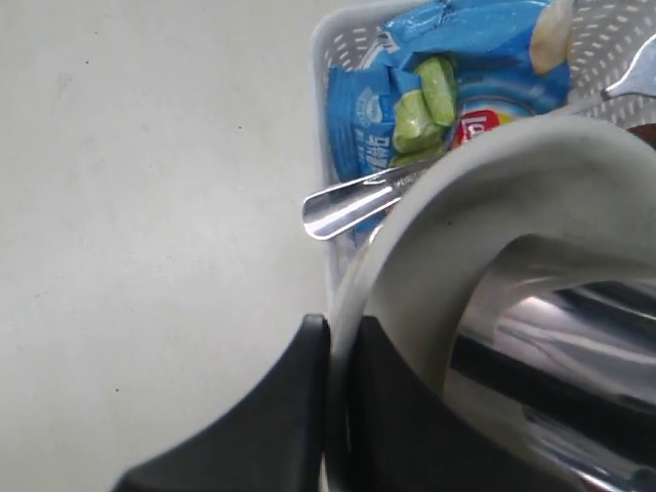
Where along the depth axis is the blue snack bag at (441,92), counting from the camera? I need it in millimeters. Roughly 195 millimeters.
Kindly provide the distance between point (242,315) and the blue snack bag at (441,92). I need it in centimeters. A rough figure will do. Roughly 17 centimeters.
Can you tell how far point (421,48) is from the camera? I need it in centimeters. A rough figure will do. Roughly 20 centimeters.
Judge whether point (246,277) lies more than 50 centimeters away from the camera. No.
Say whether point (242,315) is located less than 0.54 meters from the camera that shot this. Yes.
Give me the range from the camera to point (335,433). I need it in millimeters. Roughly 104 millimeters.
